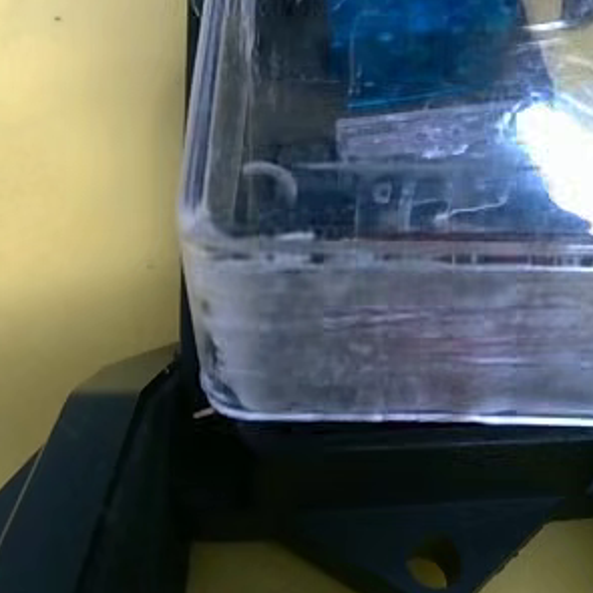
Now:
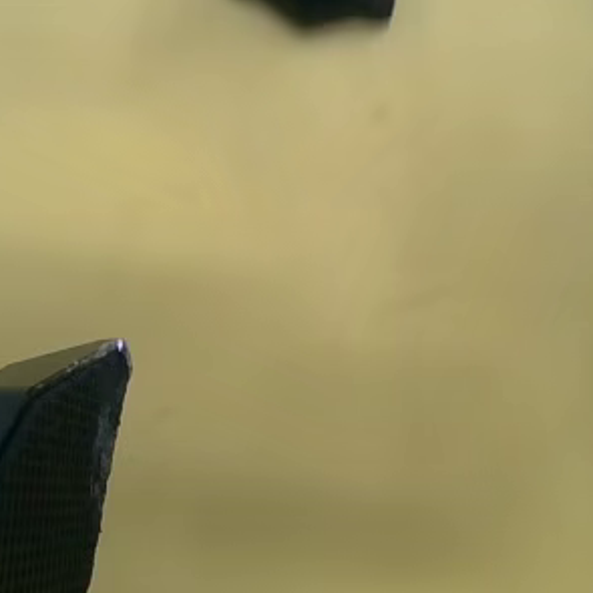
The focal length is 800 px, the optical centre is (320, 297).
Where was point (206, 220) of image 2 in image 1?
out of view
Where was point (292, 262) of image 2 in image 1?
out of view
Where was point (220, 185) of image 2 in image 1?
out of view
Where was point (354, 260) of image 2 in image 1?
out of view
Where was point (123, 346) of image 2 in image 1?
out of view
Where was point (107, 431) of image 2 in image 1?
on the gripper
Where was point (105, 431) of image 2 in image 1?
on the gripper
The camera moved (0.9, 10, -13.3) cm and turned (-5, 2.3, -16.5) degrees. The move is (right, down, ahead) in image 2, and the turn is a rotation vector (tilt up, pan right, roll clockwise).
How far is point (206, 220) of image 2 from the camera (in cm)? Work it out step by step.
Same point in image 1: out of view, so can't triangulate
Estimated depth: about 18.9 cm
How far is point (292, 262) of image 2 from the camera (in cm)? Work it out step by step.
Same point in image 1: out of view, so can't triangulate
Estimated depth: about 18.6 cm
